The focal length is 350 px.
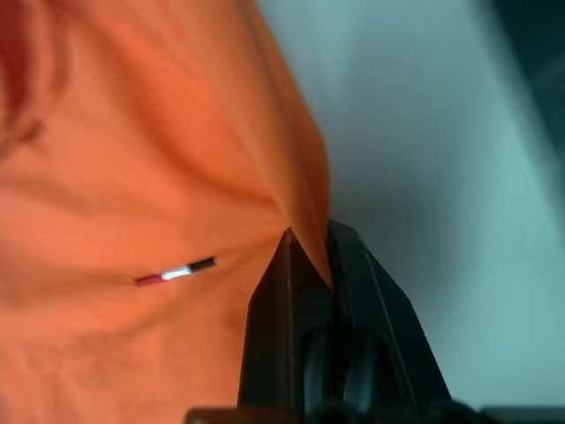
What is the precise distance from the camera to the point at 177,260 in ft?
0.368

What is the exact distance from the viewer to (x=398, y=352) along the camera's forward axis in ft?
0.196

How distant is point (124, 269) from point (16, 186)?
0.179ft

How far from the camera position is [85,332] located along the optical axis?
0.429ft

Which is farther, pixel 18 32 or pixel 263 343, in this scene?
pixel 18 32

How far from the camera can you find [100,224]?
11.9cm

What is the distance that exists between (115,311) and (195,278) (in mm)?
38

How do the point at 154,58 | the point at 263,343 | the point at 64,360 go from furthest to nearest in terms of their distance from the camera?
1. the point at 64,360
2. the point at 154,58
3. the point at 263,343

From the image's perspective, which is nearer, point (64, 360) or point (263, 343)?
point (263, 343)

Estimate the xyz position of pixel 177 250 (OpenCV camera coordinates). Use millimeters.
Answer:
(-33, 12, 111)

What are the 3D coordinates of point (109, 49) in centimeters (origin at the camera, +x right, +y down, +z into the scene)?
(-5.7, -5.4, 11.3)

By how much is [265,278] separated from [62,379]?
0.120 metres

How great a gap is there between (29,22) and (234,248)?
0.349ft

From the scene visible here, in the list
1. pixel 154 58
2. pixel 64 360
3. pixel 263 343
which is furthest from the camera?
pixel 64 360

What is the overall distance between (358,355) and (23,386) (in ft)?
0.497

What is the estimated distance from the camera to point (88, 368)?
0.134m

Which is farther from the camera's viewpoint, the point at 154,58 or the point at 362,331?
the point at 154,58

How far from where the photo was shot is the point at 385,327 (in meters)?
0.063

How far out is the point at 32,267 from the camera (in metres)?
0.132

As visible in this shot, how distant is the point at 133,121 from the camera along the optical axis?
0.360 ft

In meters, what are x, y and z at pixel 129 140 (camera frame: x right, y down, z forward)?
(-0.049, -0.023, 0.110)

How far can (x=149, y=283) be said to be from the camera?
11.9 centimetres
